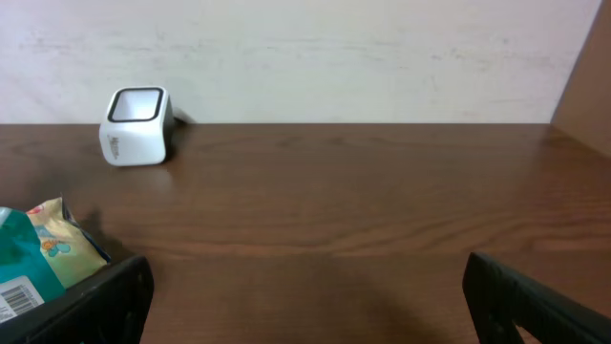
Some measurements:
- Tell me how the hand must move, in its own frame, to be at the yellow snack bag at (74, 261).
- 185 mm to the left, then 98 mm down, then 121 mm forward
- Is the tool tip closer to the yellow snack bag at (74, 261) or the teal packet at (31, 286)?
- the teal packet
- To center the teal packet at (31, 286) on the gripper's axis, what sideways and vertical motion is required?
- 163 mm to the left, then 69 mm down
